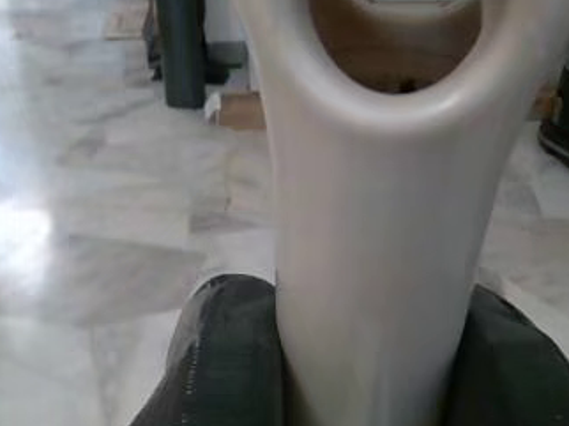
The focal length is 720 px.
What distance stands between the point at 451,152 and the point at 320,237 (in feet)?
0.047

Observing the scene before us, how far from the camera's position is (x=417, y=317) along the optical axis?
7.0cm

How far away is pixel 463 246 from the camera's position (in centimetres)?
6.9

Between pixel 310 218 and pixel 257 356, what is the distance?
0.66 inches

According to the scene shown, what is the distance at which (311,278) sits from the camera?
71mm

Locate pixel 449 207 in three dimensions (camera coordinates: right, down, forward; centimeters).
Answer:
(1.5, 0.0, 6.5)

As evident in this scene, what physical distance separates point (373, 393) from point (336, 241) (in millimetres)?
20

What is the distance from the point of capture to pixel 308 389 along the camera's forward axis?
79 millimetres

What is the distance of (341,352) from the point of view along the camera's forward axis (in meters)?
0.073

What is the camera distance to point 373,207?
63 millimetres

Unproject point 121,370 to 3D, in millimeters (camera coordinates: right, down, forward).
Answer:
(-277, 269, 1223)

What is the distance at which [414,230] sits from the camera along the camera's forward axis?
6.5 cm

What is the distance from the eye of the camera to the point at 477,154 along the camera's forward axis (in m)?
0.063

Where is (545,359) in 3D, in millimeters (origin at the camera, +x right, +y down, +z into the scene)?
(28, 16, 76)

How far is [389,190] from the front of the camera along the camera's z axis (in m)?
0.062

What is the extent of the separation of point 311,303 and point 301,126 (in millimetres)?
19

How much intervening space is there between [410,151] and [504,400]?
0.093 ft
